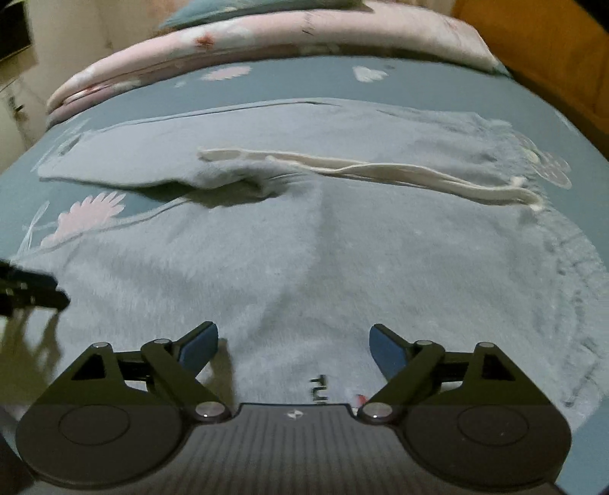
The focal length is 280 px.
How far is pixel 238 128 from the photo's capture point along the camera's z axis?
364 millimetres

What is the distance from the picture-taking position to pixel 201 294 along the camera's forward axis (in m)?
0.18

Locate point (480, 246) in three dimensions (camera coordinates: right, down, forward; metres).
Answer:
(0.130, -0.010, 0.169)

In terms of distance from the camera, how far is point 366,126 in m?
0.32

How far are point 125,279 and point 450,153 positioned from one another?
33.7 cm

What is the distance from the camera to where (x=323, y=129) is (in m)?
0.33

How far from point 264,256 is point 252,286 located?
0.085ft

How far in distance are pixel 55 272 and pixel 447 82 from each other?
0.81m

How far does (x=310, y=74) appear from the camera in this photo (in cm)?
55.4

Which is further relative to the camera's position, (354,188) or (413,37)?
(413,37)

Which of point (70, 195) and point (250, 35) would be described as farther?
point (250, 35)

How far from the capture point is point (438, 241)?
0.18 metres

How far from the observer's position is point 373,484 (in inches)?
1.37

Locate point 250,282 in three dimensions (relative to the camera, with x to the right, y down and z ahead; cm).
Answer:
(-3.0, 1.5, 18.5)

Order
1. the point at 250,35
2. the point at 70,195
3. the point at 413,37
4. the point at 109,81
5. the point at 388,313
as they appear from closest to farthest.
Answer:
the point at 388,313, the point at 70,195, the point at 413,37, the point at 250,35, the point at 109,81

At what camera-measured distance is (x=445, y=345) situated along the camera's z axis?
0.14 metres

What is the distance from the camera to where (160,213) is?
9.81 inches

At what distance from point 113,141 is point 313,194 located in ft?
1.52

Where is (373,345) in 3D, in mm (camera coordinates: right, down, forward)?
(37, 40, 127)

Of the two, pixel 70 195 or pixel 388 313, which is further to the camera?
pixel 70 195

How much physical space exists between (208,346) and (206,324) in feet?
0.03

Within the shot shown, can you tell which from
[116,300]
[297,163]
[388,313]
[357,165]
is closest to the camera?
[388,313]

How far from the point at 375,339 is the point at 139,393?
102 millimetres
